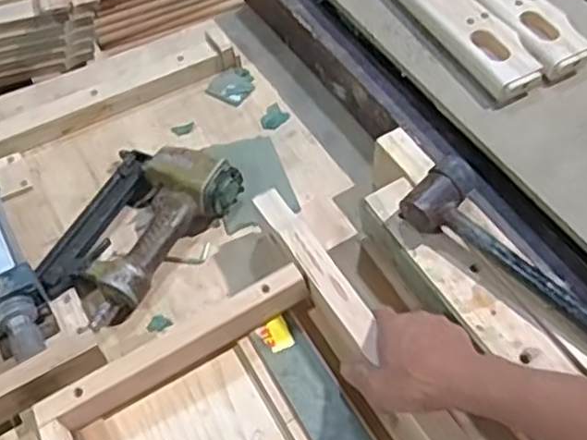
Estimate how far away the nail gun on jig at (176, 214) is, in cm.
76.5
